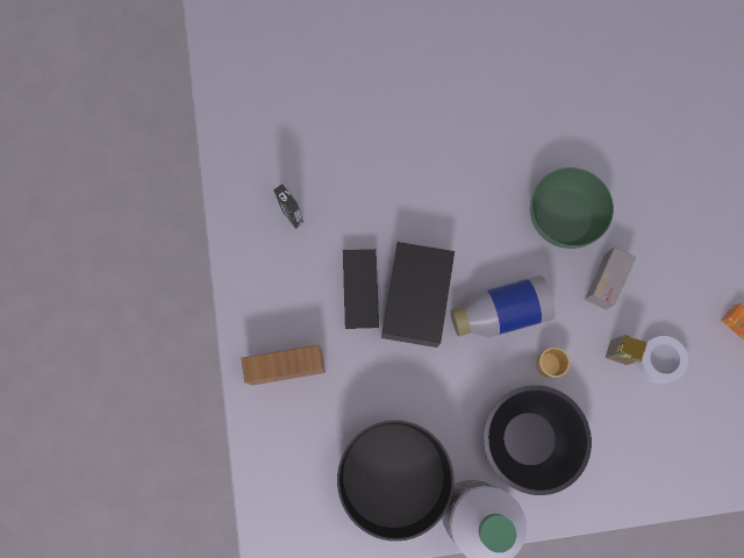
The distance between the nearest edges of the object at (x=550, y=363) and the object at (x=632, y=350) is 47 millimeters.
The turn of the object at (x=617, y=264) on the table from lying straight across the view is 63°.
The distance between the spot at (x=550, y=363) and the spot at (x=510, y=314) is 82 millimeters.
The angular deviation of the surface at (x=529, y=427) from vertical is 90°.
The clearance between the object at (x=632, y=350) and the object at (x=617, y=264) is 34 millimeters.
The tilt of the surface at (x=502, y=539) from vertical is 90°.
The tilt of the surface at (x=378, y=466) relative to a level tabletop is 0°.
